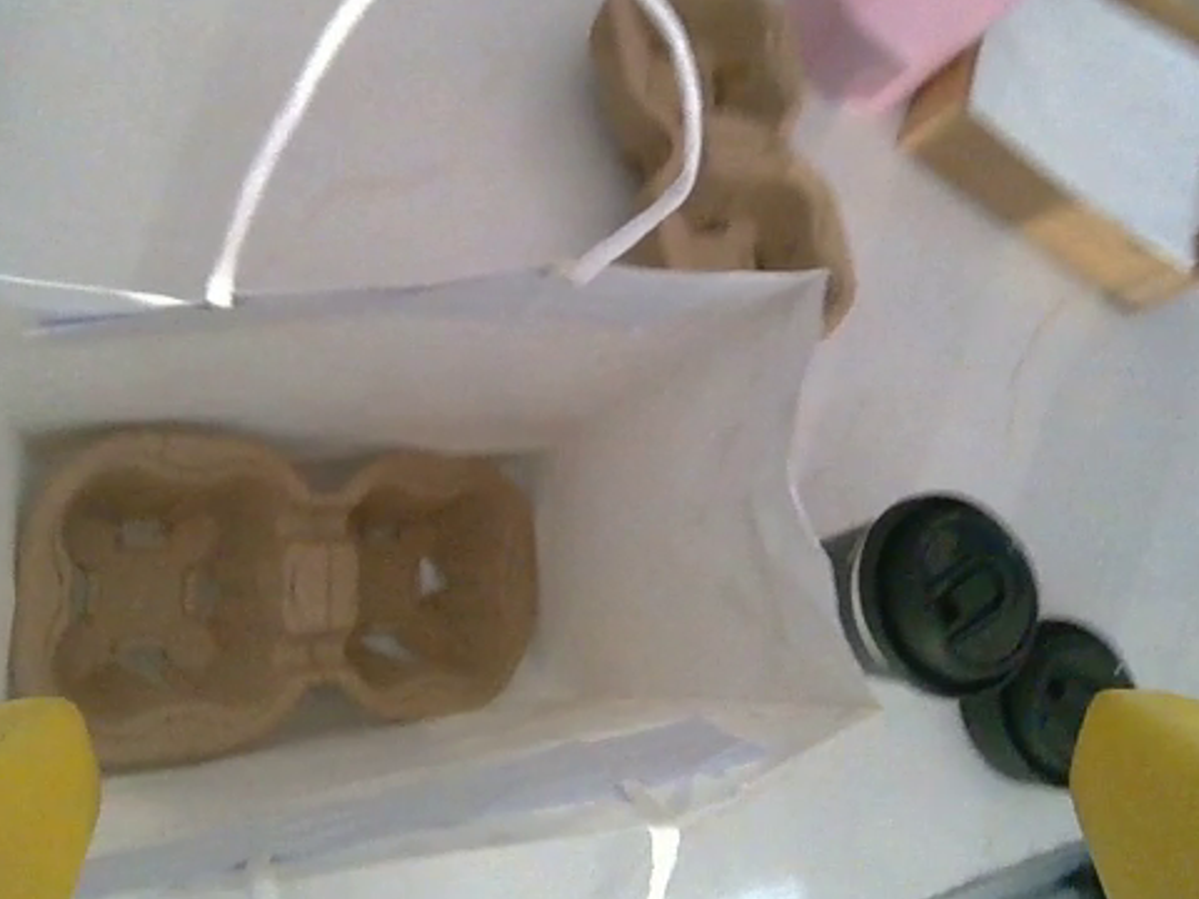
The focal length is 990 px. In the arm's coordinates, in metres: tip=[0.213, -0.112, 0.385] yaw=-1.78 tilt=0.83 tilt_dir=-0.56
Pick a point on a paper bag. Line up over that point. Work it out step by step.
Paper bag: at (628, 390)
Going straight down, the gripper lands at: (291, 716)
Offset right in the picture ≈ 0.097 m
Offset up in the picture ≈ 0.108 m
Picture right, in the arm's axes = (cos(yaw), sin(yaw)) = (cos(-1.78), sin(-1.78)) = (-0.208, -0.978)
Picture up, in the arm's axes = (-sin(yaw), cos(yaw)) = (0.978, -0.208)
Move = offset right * picture right + offset up * picture up = 0.097 * (-0.208, -0.978) + 0.108 * (0.978, -0.208) = (0.085, -0.117) m
New position = tip + move = (0.213, -0.112) + (0.085, -0.117) = (0.298, -0.229) m
Distance to move = sqrt(0.085^2 + (-0.117)^2) = 0.145 m
Lined up before moving (within 0.02 m)? 0.145 >= 0.02, so no
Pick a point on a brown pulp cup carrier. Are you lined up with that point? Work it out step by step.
Brown pulp cup carrier: at (196, 590)
Going straight down, the gripper lands at: (291, 716)
Offset right in the picture ≈ -0.041 m
Offset up in the picture ≈ 0.047 m
Picture right, in the arm's axes = (cos(yaw), sin(yaw)) = (cos(-1.78), sin(-1.78)) = (-0.208, -0.978)
Picture up, in the arm's axes = (-sin(yaw), cos(yaw)) = (0.978, -0.208)
Move = offset right * picture right + offset up * picture up = -0.041 * (-0.208, -0.978) + 0.047 * (0.978, -0.208) = (0.054, 0.030) m
New position = tip + move = (0.213, -0.112) + (0.054, 0.030) = (0.267, -0.082) m
Distance to move = sqrt(0.054^2 + 0.030^2) = 0.062 m
Lined up (within 0.02 m)? 0.062 >= 0.02, so no
